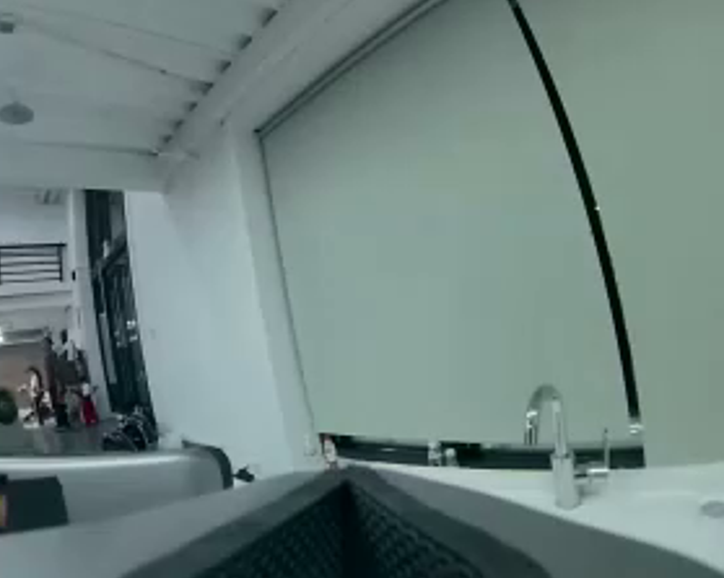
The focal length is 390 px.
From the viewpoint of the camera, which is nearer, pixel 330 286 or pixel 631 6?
pixel 631 6

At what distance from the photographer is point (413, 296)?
6.183 feet

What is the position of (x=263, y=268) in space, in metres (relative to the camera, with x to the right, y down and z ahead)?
(-0.635, -0.133, 2.470)

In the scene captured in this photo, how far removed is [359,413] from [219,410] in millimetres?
1344

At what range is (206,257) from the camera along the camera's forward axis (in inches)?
111.68

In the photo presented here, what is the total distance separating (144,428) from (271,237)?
2.509m

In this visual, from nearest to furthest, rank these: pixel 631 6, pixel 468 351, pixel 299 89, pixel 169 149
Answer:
pixel 631 6, pixel 468 351, pixel 299 89, pixel 169 149

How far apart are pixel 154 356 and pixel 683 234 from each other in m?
4.346

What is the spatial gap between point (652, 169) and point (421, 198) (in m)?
0.970

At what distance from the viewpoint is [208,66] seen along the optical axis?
220.5 cm

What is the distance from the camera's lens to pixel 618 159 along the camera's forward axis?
122.4cm

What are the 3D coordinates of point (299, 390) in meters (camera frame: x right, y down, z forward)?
(-0.400, 0.657, 2.471)

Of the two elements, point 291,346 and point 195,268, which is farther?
point 195,268

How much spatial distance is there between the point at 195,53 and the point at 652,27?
2332 millimetres

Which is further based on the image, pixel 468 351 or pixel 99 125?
pixel 99 125

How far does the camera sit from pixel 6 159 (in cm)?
224.9

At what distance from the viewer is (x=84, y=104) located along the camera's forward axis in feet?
7.041

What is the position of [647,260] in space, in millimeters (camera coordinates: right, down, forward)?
(992, -97, 1198)

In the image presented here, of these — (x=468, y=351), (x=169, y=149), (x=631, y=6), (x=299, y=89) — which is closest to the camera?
(x=631, y=6)

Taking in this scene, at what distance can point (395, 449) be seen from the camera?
7.002 feet

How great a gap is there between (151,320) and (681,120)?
14.204 feet

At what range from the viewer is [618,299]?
1282 millimetres

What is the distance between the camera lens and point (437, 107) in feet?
5.524
